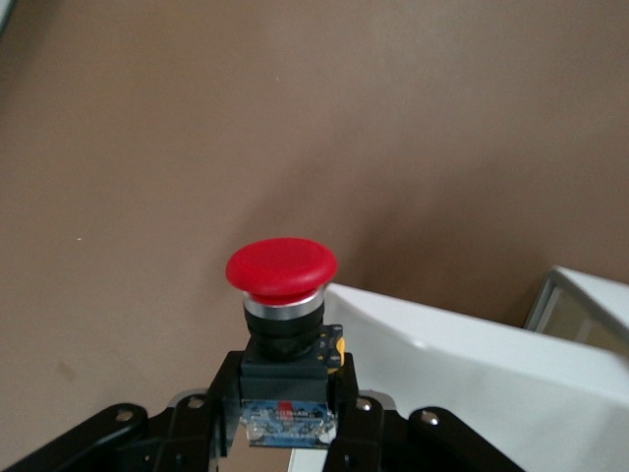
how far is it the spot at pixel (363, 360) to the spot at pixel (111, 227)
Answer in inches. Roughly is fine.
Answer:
15 inches.
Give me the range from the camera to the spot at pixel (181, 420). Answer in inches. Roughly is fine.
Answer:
4 inches.
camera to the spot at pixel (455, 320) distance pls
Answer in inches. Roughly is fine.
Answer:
10 inches.
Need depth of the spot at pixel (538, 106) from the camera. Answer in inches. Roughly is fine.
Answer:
13 inches.
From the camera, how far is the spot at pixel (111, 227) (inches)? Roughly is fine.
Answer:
18 inches.
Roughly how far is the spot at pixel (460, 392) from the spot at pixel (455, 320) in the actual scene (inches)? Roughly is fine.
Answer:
2 inches.
